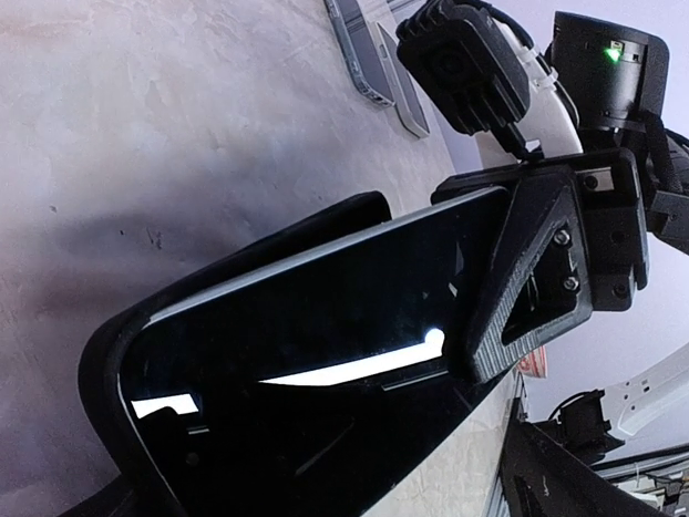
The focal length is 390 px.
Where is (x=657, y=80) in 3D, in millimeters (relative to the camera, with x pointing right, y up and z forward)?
(180, 102, 157)

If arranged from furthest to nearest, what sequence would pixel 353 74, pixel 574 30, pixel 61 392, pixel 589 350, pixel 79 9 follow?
pixel 589 350 > pixel 353 74 > pixel 574 30 > pixel 79 9 > pixel 61 392

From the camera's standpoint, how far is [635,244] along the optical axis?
0.131 meters

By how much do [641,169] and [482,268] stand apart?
0.469 ft

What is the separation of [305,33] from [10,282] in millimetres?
258

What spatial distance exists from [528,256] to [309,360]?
0.275 feet

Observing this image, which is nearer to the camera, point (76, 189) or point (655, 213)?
point (76, 189)

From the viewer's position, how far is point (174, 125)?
0.436 ft

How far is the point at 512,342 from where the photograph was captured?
121mm

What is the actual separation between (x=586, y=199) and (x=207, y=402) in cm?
15.6

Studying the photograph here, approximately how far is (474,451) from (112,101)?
38.2 centimetres

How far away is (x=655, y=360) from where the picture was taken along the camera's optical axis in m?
0.533

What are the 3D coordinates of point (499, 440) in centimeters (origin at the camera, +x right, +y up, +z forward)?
(18.9, -22.2, 41.9)

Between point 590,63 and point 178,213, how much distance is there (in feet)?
0.705

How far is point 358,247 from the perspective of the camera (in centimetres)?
9.0

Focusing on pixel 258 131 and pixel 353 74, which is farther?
pixel 353 74

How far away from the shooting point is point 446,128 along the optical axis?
0.617 metres

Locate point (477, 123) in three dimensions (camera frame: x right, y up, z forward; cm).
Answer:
(5.2, 5.3, 14.1)

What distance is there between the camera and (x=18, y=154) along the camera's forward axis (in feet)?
0.257

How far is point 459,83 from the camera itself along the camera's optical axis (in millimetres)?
131

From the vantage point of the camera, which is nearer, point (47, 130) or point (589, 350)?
point (47, 130)

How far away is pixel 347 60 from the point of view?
0.309m

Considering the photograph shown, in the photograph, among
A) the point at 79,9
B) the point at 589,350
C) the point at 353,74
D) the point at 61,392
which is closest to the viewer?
the point at 61,392
